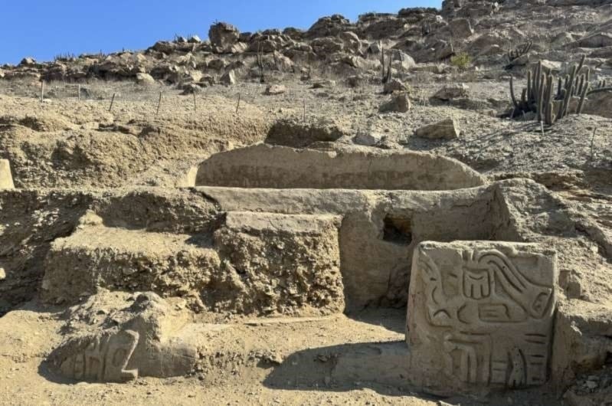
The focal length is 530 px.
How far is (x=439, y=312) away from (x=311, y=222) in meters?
1.73

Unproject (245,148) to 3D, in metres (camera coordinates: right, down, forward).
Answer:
(-0.84, -0.76, 7.37)

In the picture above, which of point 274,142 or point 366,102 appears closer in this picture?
point 274,142

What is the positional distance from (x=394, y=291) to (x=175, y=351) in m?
2.33

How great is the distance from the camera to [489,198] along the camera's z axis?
5531 millimetres

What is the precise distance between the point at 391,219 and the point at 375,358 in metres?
1.89

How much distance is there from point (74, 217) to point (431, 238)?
376 centimetres

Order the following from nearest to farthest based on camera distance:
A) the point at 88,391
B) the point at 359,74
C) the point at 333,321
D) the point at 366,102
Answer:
the point at 88,391 → the point at 333,321 → the point at 366,102 → the point at 359,74

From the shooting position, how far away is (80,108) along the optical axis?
1126 centimetres

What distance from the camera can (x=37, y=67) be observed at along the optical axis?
21.7 meters

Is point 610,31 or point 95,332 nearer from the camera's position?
point 95,332

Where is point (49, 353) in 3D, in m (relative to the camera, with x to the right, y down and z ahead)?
(-2.08, 1.22, 4.31)

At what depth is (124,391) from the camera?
3.90m

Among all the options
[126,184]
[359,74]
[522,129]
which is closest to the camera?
[126,184]

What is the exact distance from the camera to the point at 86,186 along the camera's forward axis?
7949 mm

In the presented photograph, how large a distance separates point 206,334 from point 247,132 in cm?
602

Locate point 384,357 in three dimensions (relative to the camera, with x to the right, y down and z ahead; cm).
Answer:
(59, 115, 398)

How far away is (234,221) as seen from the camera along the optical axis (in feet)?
17.0

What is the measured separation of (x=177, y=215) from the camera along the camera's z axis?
18.0ft

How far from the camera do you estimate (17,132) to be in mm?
7848

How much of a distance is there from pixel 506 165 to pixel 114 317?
704 centimetres

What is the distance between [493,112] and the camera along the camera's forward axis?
487 inches

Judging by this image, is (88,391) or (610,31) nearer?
(88,391)
